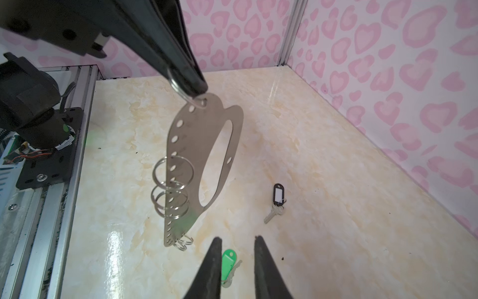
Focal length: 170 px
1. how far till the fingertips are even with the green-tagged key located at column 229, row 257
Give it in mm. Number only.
105
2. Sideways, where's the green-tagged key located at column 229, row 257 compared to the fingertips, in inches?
left: 0.4
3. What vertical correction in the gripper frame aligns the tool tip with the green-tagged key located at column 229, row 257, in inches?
down: 6.8
